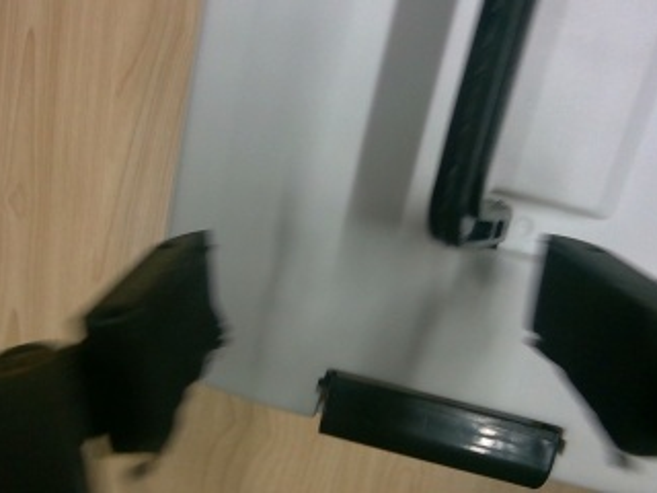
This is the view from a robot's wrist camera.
1. Depth reading at the latch near (436, 426)?
About 0.126 m.
2. Estimate the camera's range to the spot at (66, 257).
About 0.289 m.
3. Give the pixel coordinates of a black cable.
I don't see the black cable anywhere in the frame.
4. How far off is the spot at (401, 442) from the spot at (62, 31)?
About 0.286 m.
